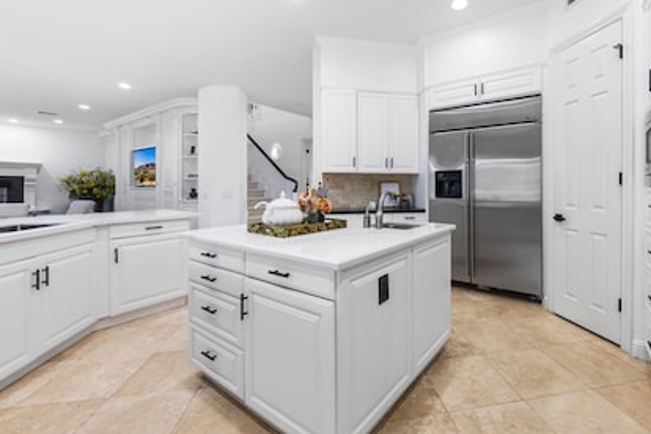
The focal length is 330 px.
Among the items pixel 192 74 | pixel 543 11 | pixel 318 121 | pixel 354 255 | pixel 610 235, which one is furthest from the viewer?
pixel 192 74

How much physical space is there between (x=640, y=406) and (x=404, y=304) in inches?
51.3

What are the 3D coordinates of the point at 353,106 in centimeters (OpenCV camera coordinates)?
(35, -123, 355)

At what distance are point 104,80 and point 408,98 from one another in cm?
432

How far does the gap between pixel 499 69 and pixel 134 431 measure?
12.0 ft

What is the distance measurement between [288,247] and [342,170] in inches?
86.0

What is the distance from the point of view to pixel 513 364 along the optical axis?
2.00 meters

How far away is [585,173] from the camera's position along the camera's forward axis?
7.23 ft

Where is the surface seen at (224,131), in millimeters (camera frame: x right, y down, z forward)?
(-1467, -1364, 5417)

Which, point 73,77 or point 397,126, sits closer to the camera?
point 397,126

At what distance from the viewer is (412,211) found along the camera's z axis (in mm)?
3652

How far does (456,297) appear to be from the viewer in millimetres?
3195

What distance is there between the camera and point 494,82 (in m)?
2.89

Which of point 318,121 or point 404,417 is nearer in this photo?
point 404,417

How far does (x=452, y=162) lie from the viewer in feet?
10.8

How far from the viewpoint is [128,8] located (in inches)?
121

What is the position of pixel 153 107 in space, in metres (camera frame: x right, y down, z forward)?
(-3.06, -2.08, 6.70)

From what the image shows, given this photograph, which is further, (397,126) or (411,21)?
(397,126)

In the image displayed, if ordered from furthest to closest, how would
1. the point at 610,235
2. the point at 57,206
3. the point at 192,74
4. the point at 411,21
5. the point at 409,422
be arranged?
the point at 57,206, the point at 192,74, the point at 411,21, the point at 610,235, the point at 409,422

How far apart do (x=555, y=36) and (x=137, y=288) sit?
411cm

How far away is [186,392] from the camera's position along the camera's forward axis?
2.11 metres

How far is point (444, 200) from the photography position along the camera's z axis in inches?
133

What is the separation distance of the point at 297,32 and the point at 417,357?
3.17 meters
